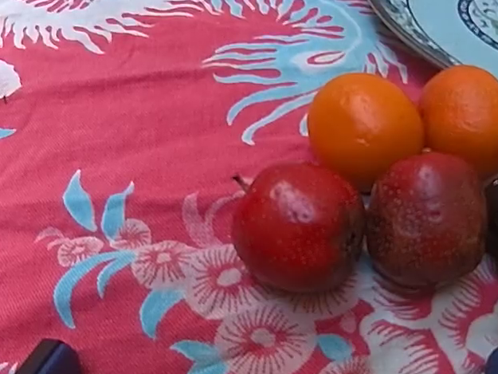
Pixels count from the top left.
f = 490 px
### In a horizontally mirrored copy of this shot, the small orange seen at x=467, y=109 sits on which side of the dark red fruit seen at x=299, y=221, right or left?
left

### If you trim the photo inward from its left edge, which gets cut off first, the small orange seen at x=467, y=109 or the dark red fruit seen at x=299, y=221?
the dark red fruit

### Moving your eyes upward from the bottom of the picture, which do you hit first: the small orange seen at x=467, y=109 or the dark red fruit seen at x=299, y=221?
the dark red fruit

